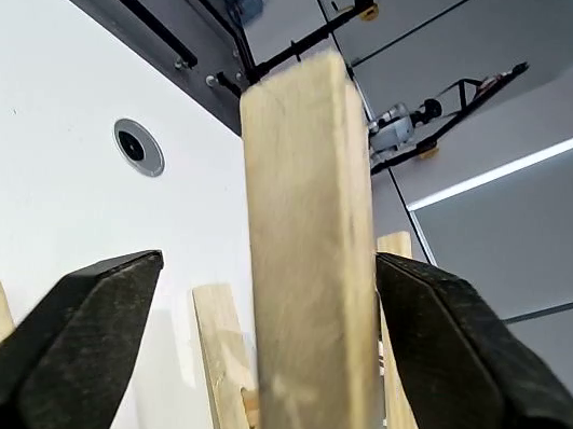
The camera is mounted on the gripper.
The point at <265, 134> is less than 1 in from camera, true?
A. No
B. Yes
A. No
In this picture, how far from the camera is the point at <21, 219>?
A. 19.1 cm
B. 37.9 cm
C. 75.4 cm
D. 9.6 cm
A. 19.1 cm
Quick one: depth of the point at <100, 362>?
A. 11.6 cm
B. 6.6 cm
B. 6.6 cm
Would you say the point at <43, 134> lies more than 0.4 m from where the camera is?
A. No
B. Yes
A. No
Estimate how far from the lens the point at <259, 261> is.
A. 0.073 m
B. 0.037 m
A. 0.073 m
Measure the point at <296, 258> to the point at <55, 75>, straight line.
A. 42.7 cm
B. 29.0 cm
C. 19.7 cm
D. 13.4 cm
B. 29.0 cm
